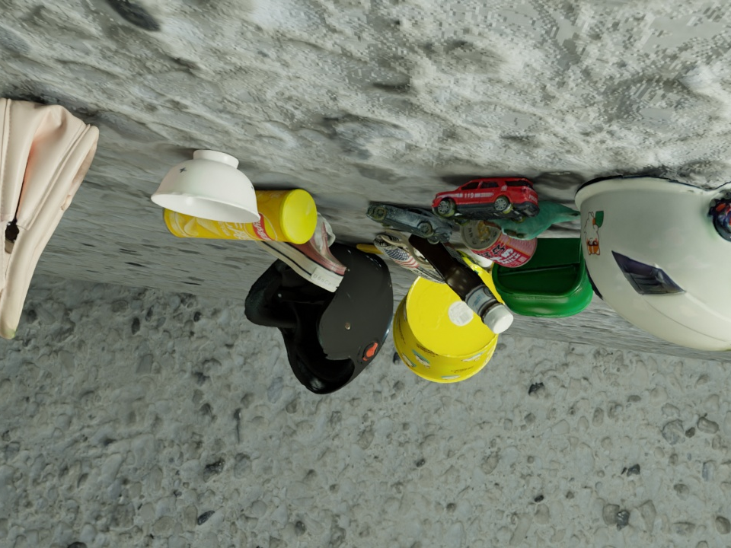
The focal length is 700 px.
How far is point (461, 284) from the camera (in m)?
0.97
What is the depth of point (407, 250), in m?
1.07
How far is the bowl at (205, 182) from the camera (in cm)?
80.2
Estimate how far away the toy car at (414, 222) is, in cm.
94.0
